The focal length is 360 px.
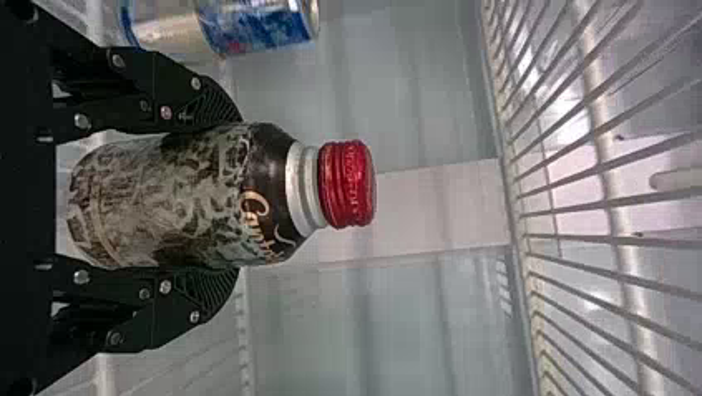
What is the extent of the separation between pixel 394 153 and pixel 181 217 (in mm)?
273

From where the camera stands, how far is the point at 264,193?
122 mm

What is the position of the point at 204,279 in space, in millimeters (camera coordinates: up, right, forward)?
(-31, -56, 138)

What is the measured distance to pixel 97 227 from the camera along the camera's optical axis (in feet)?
0.461

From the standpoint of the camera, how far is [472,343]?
0.346 m

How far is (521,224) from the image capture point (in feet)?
1.024

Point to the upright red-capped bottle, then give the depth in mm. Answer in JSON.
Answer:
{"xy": [165, 199], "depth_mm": 131}

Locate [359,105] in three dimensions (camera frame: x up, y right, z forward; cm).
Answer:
(10.0, 0.9, 38.7)

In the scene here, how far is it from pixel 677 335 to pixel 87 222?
0.227m

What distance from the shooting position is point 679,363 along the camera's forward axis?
296 millimetres

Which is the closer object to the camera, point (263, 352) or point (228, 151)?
point (228, 151)

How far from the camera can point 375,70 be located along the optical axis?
1.265 ft

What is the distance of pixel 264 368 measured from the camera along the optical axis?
38.5 centimetres

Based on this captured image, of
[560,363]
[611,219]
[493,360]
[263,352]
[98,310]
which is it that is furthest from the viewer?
[263,352]

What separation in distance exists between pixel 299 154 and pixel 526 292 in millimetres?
270

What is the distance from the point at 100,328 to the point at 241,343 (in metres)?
0.291

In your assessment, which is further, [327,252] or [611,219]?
[327,252]

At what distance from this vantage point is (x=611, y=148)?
0.162 m
